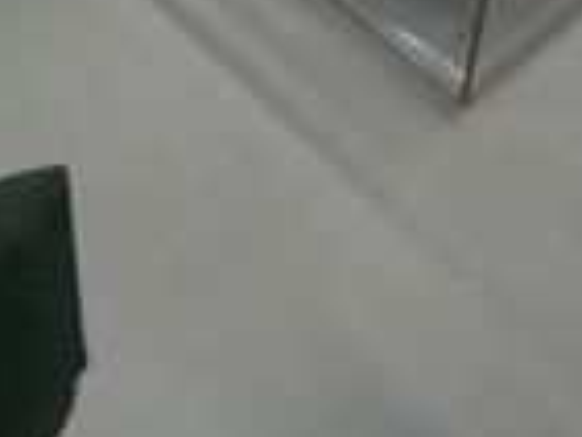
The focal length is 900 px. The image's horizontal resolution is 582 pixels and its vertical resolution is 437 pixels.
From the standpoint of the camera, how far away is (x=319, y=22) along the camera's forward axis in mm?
217

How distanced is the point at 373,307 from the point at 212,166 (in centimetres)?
4.8

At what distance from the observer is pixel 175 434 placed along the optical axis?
17.0cm

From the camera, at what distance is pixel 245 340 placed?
17.9cm

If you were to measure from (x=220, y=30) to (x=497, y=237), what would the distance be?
84 millimetres

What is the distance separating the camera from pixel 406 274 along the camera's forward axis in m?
0.184

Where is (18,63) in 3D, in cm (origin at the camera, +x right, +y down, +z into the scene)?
(-6.5, -3.7, 21.5)

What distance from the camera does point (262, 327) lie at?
180mm

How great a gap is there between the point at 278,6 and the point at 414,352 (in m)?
0.095

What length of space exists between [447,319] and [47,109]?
10.3 centimetres

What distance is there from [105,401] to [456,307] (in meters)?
0.071

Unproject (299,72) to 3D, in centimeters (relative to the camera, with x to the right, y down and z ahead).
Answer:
(0.2, -3.5, 21.0)

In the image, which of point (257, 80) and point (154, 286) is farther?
point (257, 80)

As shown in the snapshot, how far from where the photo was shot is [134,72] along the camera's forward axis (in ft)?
0.697

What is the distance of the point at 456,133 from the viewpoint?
199mm

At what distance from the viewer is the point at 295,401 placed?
172mm

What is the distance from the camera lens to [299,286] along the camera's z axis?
0.603 ft

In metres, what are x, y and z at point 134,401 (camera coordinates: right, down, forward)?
(-0.030, 0.035, 0.174)
